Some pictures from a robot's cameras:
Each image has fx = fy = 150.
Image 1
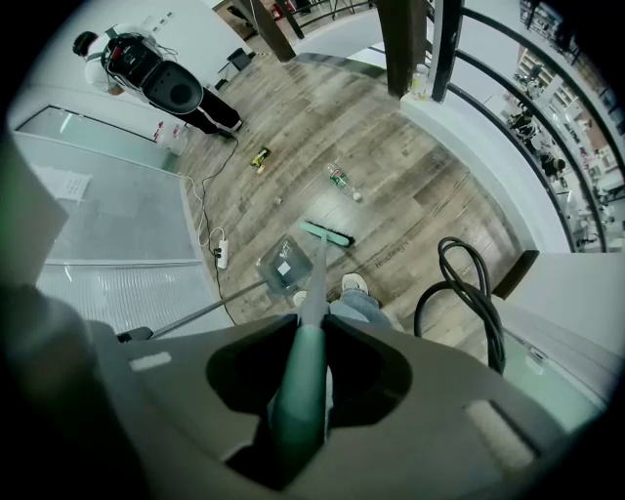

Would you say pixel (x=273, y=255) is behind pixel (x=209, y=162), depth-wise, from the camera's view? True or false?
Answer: False
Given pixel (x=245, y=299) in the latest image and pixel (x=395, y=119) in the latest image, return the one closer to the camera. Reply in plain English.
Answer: I'd say pixel (x=395, y=119) in the latest image.
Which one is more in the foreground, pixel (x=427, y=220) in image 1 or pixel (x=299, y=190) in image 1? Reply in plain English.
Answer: Pixel (x=427, y=220) in image 1 is closer to the camera.
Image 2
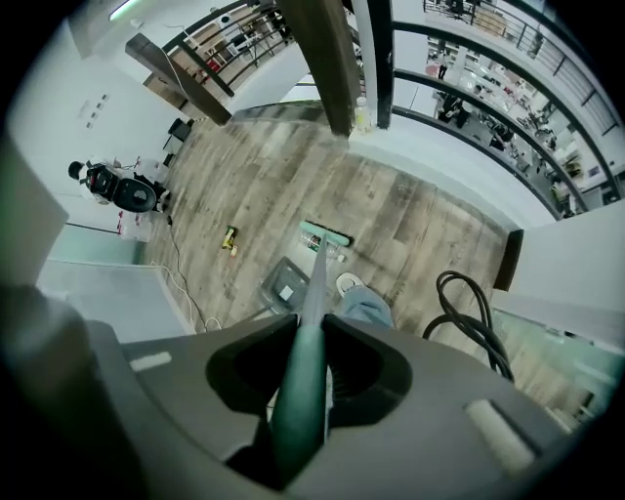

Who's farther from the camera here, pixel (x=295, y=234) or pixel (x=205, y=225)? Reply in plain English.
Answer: Pixel (x=205, y=225) is more distant.
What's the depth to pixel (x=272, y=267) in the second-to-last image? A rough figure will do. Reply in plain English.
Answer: Depth: 91 cm.
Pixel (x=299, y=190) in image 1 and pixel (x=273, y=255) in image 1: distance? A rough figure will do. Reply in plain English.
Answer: Around 42 cm.
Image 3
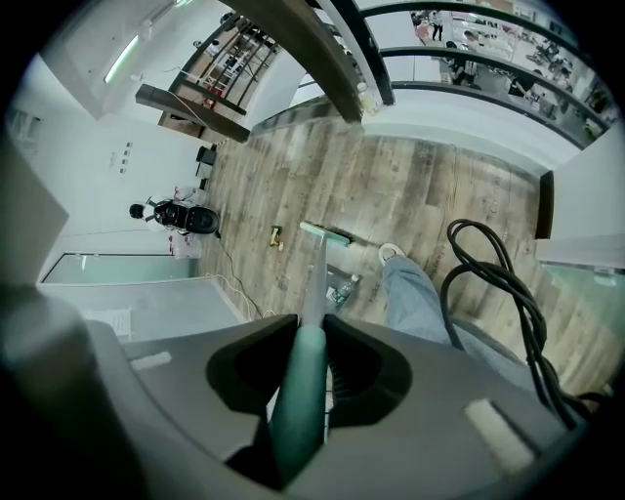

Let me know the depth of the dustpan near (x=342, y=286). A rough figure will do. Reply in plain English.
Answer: Looks like 85 cm.
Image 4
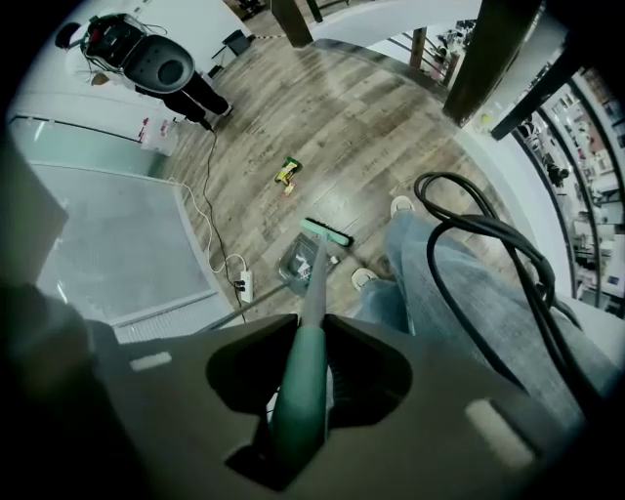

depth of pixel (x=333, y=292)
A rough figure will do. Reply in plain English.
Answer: 79 cm from the camera.
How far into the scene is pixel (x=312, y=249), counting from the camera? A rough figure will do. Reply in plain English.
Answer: 81 cm from the camera.
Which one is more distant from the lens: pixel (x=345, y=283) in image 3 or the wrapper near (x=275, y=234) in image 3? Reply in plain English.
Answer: Farther: the wrapper near (x=275, y=234) in image 3
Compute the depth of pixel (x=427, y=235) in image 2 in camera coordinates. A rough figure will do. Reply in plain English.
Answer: Roughly 62 cm.
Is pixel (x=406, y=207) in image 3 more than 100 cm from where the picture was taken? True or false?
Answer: False
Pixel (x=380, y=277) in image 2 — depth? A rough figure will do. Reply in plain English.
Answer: It's roughly 67 cm from the lens.
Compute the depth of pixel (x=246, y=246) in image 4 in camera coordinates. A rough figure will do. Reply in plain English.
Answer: Roughly 97 cm.
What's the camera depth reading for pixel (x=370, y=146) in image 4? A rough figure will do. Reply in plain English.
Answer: Close to 67 cm.
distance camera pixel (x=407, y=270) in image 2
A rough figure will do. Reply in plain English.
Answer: Its depth is about 63 cm.
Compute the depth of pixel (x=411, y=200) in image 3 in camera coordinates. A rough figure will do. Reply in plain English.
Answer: It's 65 cm away.
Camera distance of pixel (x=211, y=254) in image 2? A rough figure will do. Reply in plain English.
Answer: About 105 cm from the camera.
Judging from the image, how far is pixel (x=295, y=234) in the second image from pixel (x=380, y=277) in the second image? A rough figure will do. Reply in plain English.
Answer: Approximately 50 cm.
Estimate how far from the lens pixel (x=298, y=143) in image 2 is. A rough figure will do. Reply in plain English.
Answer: Around 90 cm.
